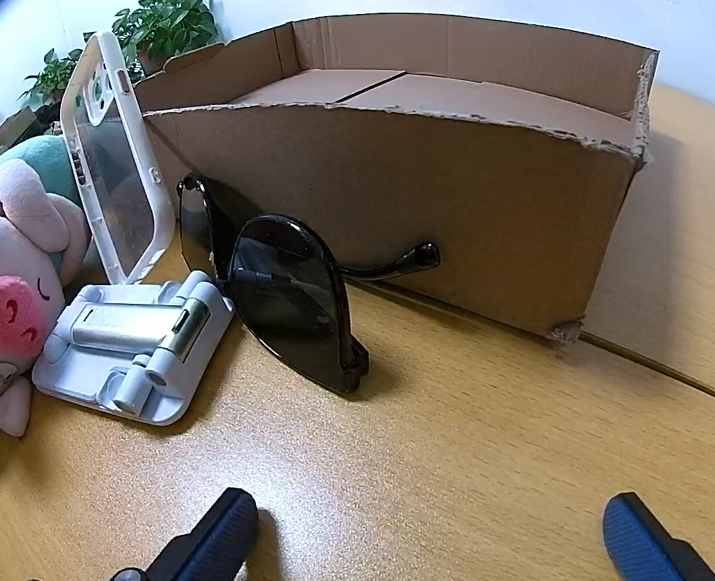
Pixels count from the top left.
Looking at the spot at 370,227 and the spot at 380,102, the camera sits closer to the spot at 370,227.
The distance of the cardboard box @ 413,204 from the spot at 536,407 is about 7.6 cm.
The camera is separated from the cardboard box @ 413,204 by 12.5 cm.
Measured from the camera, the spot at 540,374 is 12.9 cm away.
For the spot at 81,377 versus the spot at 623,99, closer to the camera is the spot at 81,377.
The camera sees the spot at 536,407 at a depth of 12.0 cm.
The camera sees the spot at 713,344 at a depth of 12.5 cm.
